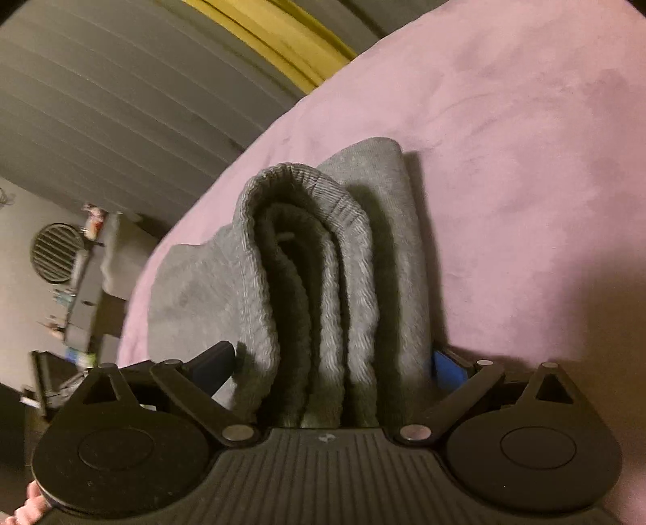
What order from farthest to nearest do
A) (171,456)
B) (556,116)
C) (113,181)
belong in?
(113,181) > (556,116) > (171,456)

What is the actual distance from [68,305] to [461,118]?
226.4cm

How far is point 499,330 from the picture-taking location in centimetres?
12.9

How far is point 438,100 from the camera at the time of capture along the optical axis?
21.6 centimetres

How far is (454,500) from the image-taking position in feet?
0.124

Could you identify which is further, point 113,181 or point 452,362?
point 113,181

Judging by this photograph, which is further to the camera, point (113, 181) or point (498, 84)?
point (113, 181)

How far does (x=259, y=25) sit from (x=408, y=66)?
3.147 ft

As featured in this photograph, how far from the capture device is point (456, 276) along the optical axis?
0.156m

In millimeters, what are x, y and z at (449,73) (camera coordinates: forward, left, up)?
(216, -112, 188)

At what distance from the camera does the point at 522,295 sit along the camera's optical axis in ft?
0.412

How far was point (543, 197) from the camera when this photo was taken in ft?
0.427

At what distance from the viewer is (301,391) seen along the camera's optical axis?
12.3cm

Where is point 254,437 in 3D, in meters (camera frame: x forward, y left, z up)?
(0.057, 0.016, -0.034)

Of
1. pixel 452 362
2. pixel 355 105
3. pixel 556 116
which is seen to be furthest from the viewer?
pixel 355 105

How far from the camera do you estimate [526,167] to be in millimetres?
142

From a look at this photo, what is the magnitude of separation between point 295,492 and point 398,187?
149 millimetres

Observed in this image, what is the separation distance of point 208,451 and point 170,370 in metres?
0.042

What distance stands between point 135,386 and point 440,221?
0.585 feet

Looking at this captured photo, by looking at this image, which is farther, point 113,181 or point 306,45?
point 113,181

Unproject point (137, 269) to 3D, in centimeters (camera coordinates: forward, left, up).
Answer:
(158.1, 115.9, 5.3)

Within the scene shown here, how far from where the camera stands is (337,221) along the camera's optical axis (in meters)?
0.148

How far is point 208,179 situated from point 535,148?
1.631 metres
